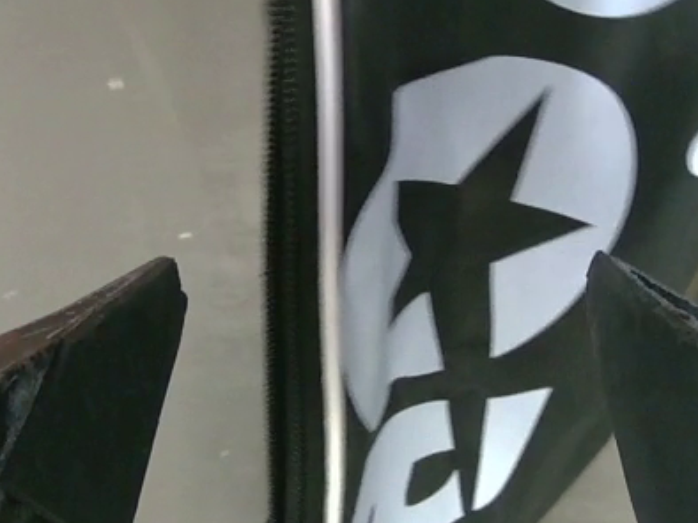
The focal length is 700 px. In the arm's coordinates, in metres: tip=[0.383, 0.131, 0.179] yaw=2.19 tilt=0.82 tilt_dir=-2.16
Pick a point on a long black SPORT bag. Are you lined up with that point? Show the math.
Long black SPORT bag: at (610, 20)
Spot straight below the gripper: (527, 182)
Offset right in the picture ≈ 0.042 m
Offset up in the picture ≈ 0.055 m
Picture right, in the arm's axes = (cos(yaw), sin(yaw)) = (cos(2.19), sin(2.19)) = (-0.580, 0.814)
Picture up, in the arm's axes = (-sin(yaw), cos(yaw)) = (-0.814, -0.580)
Move = offset right × picture right + offset up × picture up = 0.042 × (-0.580, 0.814) + 0.055 × (-0.814, -0.580) = (-0.069, 0.002) m
New position = tip + move = (0.383, 0.131) + (-0.069, 0.002) = (0.314, 0.133) m
Distance to move = √((-0.069)² + 0.002²) = 0.069 m
Lined up (within 0.02 m)? 0.069 ≥ 0.02, so no
